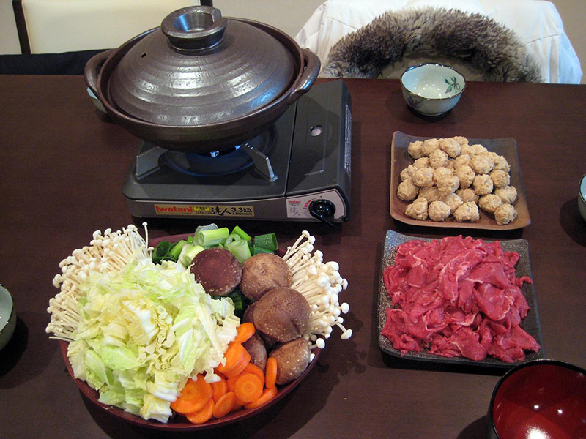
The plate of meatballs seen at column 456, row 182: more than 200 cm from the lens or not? nope
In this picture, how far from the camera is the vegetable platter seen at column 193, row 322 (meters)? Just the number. 0.898
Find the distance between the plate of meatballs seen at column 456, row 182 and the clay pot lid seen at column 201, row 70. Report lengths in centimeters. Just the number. 43.3
